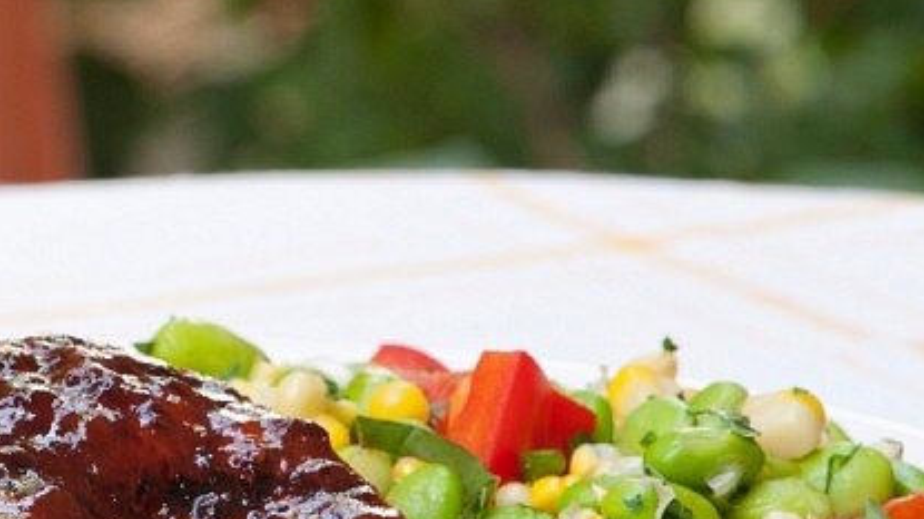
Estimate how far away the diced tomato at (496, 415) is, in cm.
78.8
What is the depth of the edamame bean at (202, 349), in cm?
81.5
